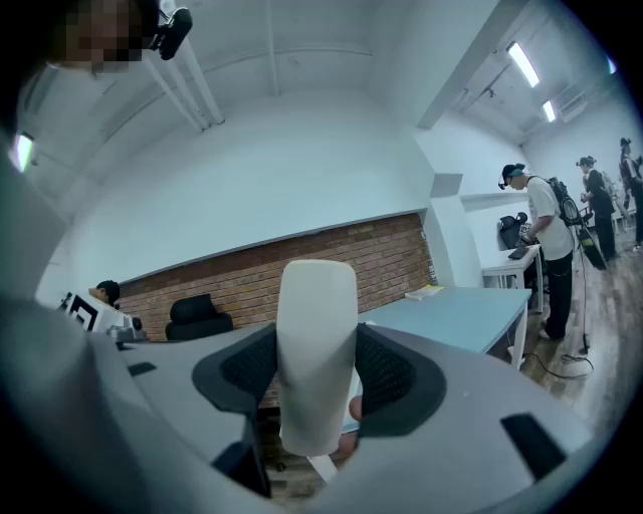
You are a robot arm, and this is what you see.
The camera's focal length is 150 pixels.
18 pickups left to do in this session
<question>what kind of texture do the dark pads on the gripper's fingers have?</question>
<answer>they have a fine grid-like texture of small raised bumps or ridges.</answer>
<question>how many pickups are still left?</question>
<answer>18 pickups</answer>
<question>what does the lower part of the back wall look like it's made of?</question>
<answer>reddish-brown brick</answer>
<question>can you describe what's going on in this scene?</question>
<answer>a gripper is holding up a smooth, white, rounded object in a bright indoor room with desks. a few people are standing off to the right, one in a white t-shirt with a black backpack, and there's a dark chair near the back wall.</answer>
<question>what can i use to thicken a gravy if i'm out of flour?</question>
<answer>cornstarch mixed with cold water</answer>
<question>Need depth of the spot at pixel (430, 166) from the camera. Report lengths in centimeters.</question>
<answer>Approximately 93.5 centimeters.</answer>
